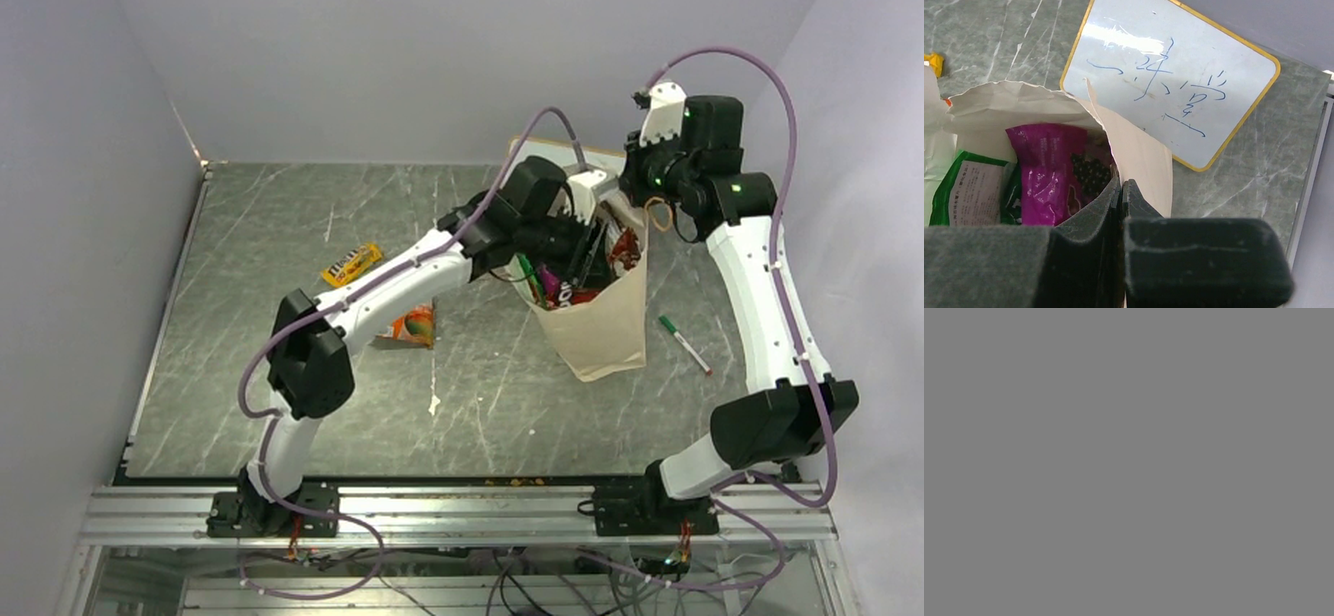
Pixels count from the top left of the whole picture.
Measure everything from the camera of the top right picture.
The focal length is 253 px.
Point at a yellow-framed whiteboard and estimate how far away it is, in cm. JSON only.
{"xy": [1174, 84], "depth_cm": 40.0}
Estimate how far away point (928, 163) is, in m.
0.227
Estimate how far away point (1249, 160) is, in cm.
47.1
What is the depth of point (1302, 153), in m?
0.475
